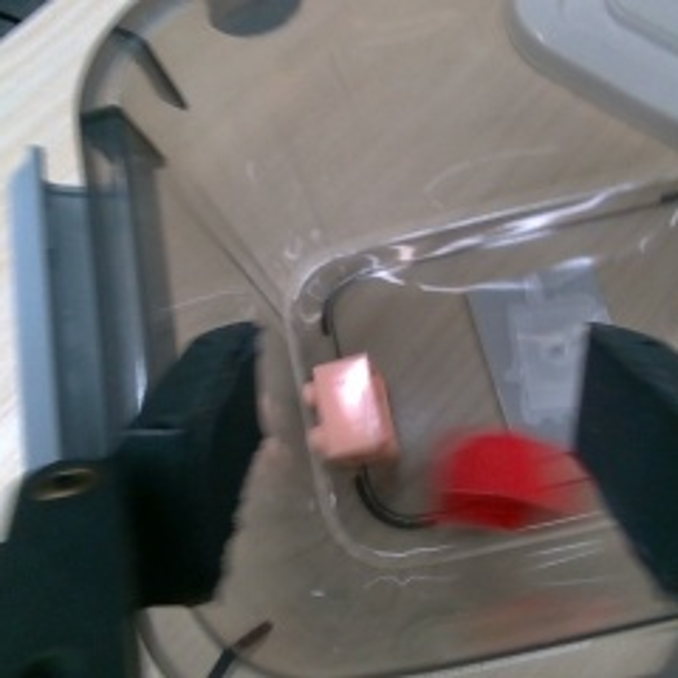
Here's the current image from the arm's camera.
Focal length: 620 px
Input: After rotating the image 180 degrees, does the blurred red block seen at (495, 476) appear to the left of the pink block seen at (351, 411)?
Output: yes
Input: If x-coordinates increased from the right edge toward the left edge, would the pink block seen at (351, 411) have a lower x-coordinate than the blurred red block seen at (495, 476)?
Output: no
